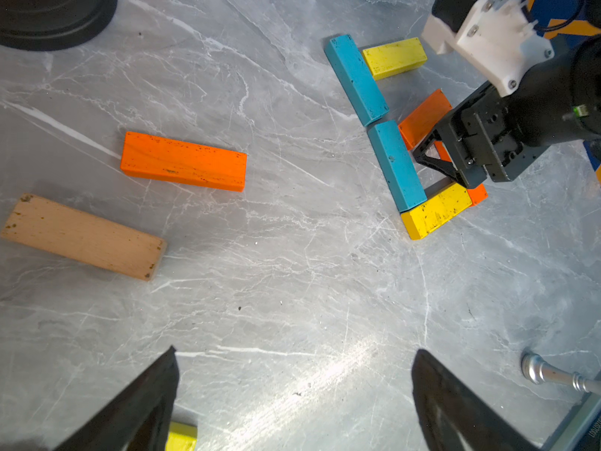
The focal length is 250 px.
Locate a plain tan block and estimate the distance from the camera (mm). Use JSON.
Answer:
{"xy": [83, 236], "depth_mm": 166}

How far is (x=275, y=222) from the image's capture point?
0.744ft

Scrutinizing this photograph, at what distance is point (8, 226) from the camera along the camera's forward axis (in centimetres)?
15.4

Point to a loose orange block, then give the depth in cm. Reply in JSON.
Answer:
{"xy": [183, 161], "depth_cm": 19.4}

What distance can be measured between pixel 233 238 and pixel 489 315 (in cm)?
30.5

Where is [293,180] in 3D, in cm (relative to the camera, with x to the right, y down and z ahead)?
(-0.7, -4.0, 23.9)

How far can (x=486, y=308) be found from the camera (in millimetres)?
300

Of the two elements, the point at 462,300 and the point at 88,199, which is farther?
the point at 462,300

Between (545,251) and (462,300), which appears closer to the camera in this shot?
(462,300)

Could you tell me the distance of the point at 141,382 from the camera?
7.4 centimetres

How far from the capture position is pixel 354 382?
0.758 ft

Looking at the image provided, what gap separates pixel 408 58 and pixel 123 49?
29.2 centimetres

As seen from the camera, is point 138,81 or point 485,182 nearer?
point 138,81

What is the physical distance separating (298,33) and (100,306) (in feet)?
0.965

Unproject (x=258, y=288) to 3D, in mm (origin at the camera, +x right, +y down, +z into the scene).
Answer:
(-36, 49, 213)

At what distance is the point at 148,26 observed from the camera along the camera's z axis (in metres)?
0.213

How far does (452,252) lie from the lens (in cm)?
29.5

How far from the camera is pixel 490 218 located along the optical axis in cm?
32.5

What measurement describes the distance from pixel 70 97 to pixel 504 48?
33.4cm
